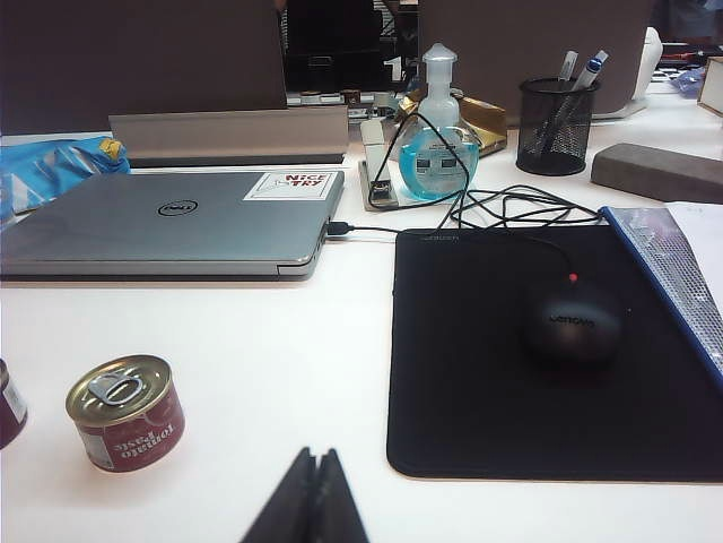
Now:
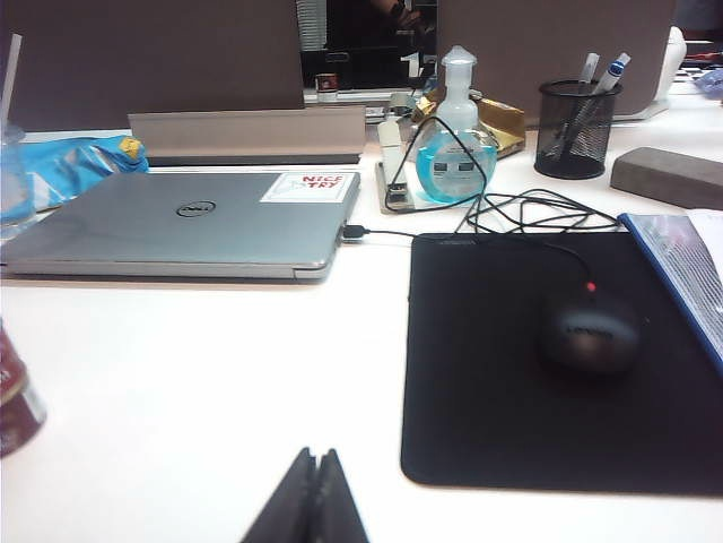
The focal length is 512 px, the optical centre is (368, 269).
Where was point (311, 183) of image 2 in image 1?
[294, 182]
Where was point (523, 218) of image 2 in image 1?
[506, 213]
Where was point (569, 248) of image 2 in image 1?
[551, 241]
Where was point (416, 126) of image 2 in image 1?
[398, 124]
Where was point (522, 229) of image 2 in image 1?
[505, 223]
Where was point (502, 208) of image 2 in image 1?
[485, 204]
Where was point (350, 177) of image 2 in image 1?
[334, 175]
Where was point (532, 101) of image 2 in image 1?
[513, 99]
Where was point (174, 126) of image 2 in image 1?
[156, 127]
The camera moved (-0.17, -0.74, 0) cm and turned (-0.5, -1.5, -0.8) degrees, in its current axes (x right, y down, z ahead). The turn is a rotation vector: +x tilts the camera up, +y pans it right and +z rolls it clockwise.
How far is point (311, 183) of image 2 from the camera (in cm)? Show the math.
Match in image 1: (294, 182)
Lens distortion: small
Corrected for the turn = (294, 182) rotated by (0.5, 1.5, 0.8) degrees = (309, 177)
Disparity in y = 177 - 183 = -6 px, too small to triangulate
Depth ≈ 58.9 cm
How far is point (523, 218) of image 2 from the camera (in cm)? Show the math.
Match in image 1: (506, 213)
Lens distortion: small
Corrected for the turn = (506, 213) rotated by (0.5, 1.5, 0.8) degrees = (521, 210)
Disparity in y = 210 - 218 = -8 px, too small to triangulate
Depth ≈ 53.0 cm
